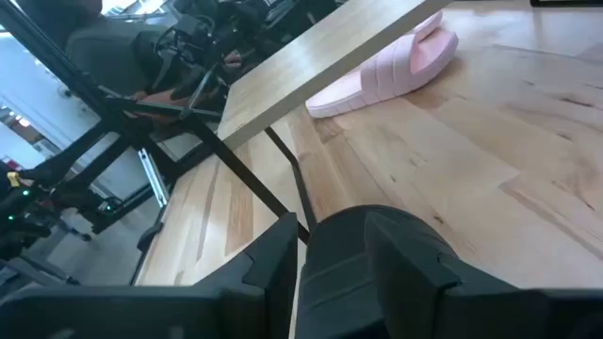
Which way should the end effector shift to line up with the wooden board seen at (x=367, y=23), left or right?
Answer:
right
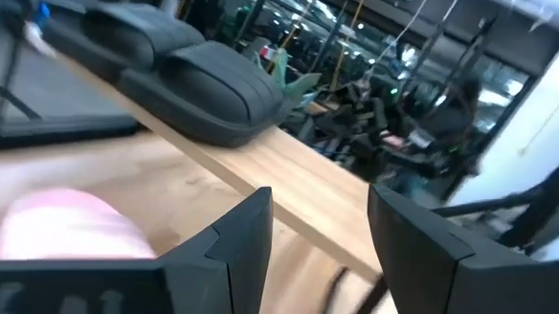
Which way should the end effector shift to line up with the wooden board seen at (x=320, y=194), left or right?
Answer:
right
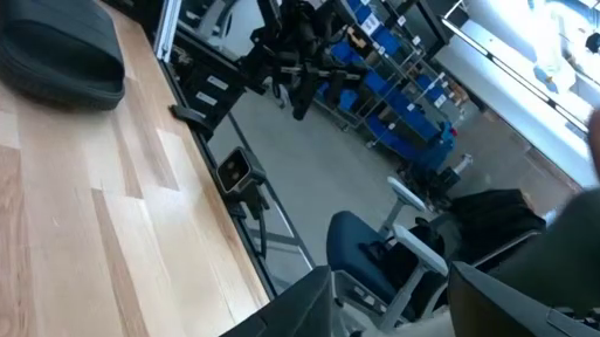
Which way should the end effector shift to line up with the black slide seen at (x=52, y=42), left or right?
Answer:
left
